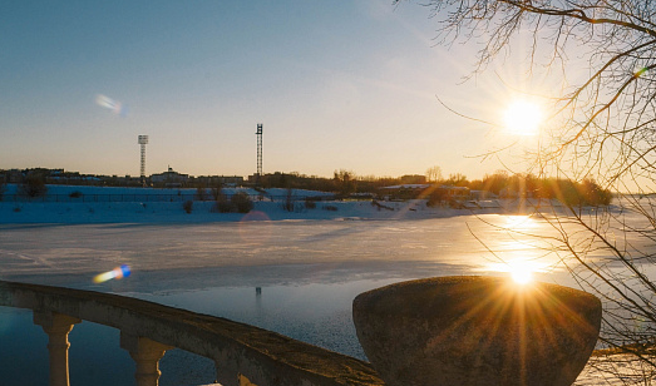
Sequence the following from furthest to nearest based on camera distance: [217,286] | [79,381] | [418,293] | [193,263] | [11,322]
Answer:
[193,263] > [217,286] > [11,322] > [79,381] > [418,293]

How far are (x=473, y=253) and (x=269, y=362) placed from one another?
24806mm

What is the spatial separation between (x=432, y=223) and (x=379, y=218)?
8329 mm

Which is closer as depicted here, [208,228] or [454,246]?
[454,246]

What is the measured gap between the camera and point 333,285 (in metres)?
17.9

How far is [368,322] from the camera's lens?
1548mm

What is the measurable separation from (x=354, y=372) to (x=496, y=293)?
139 centimetres

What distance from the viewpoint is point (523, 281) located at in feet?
5.49

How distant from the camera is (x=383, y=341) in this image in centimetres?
153

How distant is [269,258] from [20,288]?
65.3ft

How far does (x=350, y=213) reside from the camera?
62.0 meters

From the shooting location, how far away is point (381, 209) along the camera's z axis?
227 feet

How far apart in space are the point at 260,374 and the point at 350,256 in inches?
872

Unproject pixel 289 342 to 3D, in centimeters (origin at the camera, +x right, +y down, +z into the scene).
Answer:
(-21, 79, 323)

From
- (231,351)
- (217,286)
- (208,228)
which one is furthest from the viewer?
(208,228)

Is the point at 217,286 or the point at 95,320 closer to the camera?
the point at 95,320

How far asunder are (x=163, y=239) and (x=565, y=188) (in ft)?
94.5

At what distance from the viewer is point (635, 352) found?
11.8ft

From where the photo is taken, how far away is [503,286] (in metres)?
1.55

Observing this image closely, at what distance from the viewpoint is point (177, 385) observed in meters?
9.77

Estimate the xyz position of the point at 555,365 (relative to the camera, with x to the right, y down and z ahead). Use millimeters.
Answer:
(551, 419, 1492)

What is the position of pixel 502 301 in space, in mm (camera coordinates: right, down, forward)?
(419, 261, 1471)

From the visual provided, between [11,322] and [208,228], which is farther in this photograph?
[208,228]
